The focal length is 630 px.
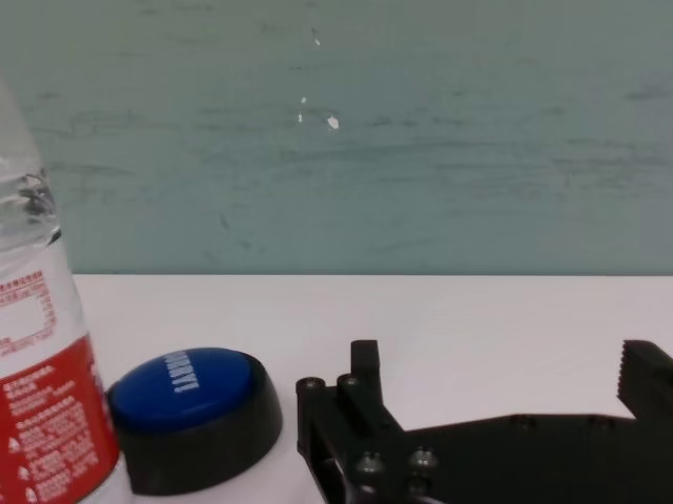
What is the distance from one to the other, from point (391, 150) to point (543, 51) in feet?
0.401

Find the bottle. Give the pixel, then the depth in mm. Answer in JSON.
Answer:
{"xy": [42, 419], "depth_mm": 208}

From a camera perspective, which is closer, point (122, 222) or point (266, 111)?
point (266, 111)

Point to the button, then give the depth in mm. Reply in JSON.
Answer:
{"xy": [188, 390], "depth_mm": 286}

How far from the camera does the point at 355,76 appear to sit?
18.23 inches

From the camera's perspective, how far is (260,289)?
509mm

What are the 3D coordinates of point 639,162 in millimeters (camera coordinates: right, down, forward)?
(197, -66, 432)

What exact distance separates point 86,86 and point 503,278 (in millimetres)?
368

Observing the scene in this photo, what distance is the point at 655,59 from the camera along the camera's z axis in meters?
0.408

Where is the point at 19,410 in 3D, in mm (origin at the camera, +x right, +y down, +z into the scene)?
(-103, 47, 202)

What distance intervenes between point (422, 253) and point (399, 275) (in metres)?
0.026

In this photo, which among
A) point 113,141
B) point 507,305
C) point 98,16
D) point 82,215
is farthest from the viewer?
point 82,215

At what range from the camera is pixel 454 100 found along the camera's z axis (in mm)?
450

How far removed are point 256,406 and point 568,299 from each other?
23.9 cm

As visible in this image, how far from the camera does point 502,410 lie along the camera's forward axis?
1.037ft

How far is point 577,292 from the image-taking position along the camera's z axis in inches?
17.36

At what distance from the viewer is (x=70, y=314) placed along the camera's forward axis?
21.7cm

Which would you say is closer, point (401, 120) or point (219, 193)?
point (401, 120)

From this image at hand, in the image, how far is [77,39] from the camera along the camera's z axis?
1.684 feet
